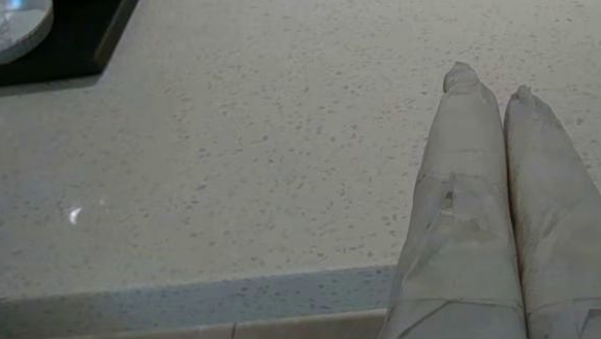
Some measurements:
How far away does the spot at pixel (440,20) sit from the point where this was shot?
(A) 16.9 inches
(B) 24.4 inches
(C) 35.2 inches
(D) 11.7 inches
A

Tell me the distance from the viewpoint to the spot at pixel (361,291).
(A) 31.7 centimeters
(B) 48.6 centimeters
A

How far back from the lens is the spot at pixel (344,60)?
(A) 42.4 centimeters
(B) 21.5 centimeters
A

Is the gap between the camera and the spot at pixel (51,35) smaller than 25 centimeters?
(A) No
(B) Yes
A

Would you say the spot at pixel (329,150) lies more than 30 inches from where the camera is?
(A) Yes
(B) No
B

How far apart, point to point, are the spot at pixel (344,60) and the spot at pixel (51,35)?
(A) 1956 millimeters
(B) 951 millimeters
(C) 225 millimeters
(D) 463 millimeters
C

